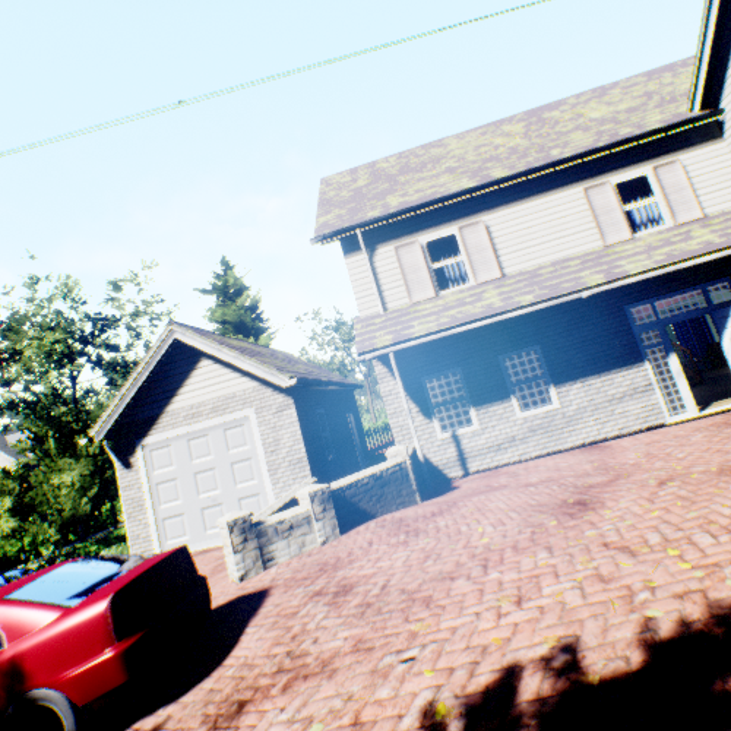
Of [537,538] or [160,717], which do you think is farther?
[537,538]

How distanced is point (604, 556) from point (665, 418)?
8187mm

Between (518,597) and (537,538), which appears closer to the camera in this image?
(518,597)

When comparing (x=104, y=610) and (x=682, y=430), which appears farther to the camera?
(x=682, y=430)

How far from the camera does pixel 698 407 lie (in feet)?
39.5

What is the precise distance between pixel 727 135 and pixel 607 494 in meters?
10.4

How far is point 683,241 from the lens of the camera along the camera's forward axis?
10673mm

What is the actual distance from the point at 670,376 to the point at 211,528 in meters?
15.8

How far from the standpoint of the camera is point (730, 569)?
3788mm

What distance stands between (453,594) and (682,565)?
1982 millimetres

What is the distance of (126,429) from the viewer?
13112 mm

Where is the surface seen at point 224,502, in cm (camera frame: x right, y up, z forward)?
(-371, -353, 1266)

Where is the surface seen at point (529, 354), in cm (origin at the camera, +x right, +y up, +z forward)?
(420, 34, 1198)

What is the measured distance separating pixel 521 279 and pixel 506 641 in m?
9.26

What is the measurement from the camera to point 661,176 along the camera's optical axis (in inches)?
447

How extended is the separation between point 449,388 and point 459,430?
1.11 metres

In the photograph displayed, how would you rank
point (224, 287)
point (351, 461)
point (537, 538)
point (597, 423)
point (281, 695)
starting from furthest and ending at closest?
1. point (224, 287)
2. point (351, 461)
3. point (597, 423)
4. point (537, 538)
5. point (281, 695)

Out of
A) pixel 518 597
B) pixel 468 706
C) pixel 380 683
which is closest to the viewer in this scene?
pixel 468 706

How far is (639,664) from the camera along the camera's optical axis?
3047mm

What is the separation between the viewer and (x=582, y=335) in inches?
455

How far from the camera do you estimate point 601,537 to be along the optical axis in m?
5.06

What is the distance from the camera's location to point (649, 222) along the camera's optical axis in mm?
11808

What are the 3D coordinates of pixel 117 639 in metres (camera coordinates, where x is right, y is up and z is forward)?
(-2.22, -2.43, 4.43)
